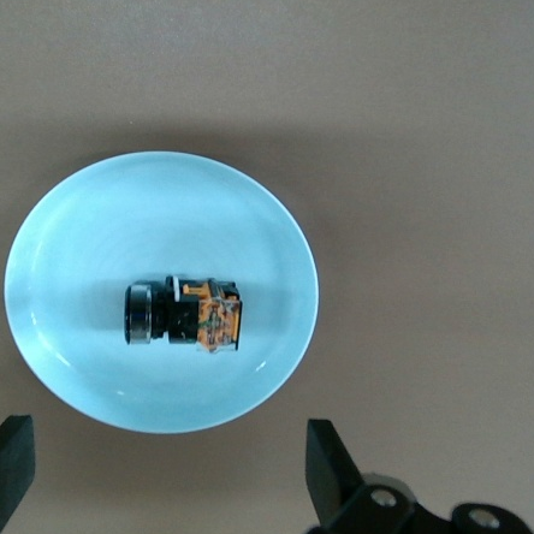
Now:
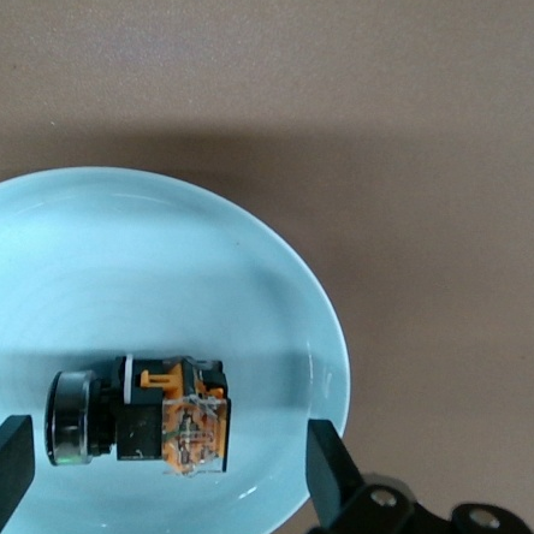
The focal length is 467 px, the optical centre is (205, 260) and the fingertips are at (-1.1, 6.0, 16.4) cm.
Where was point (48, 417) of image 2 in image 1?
[127, 311]
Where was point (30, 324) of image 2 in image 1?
[108, 254]
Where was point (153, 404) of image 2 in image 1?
[193, 302]
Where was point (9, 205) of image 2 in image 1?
[99, 176]
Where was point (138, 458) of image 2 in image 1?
[182, 340]
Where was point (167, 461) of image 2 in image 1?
[200, 342]
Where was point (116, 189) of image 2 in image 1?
[170, 166]
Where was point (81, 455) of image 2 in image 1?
[146, 337]
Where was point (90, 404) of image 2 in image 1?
[152, 305]
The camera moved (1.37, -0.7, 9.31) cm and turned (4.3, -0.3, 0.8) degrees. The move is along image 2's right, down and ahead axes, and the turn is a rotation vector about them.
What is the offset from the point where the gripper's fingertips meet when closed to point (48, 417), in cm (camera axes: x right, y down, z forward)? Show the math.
In image 1: (127, 311)
Lens distortion: small
Without the rotation = (127, 311) rotated by (-4.3, 0.3, -0.8) degrees = (130, 348)
Shift in x = 130 - 48 = 82 px
Pixels from centre = 130 - 205 = -75 px
Depth = (focal length * move right - pixels from centre * move ahead) / shift = (467 * 1.37 - (-75) * 9.31) / 82 = (639.79 - (-698.25)) / 82 = 1338.04 / 82 = 16.3 cm
Right of the camera = (x - centre x) * depth / focal length = (48 - 205) * 16.3 / 467 = -5.5 cm
Down from the camera = (y - centre y) * depth / focal length = (417 - 260) * 16.3 / 467 = 5.5 cm
From the fingertips = (right, down, depth) - fingertips = (-5.5, 5.5, 16.3) - (-1.1, 6.0, 16.4) = (-4.4, -0.5, -0.1) cm
Between the fingers? maybe
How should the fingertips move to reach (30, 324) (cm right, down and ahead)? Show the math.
In image 1: (108, 254)
Lens distortion: small
Without the rotation = (108, 254) rotated by (-4.3, 0.3, -0.8) degrees = (111, 290)
Shift in x = 111 - 30 = 81 px
Pixels from centre = 111 - 205 = -94 px
Depth = (focal length * move right - pixels from centre * move ahead) / shift = (467 * 1.37 - (-94) * 9.31) / 81 = (639.79 - (-875.14)) / 81 = 1514.93 / 81 = 18.7 cm
Right of the camera = (x - centre x) * depth / focal length = (30 - 205) * 18.7 / 467 = -7.0 cm
Down from the camera = (y - centre y) * depth / focal length = (324 - 260) * 18.7 / 467 = 2.6 cm
From the fingertips = (right, down, depth) - fingertips = (-7.0, 2.6, 18.7) - (-1.1, 6.0, 16.4) = (-5.9, -3.4, 2.3) cm
Between the fingers? no
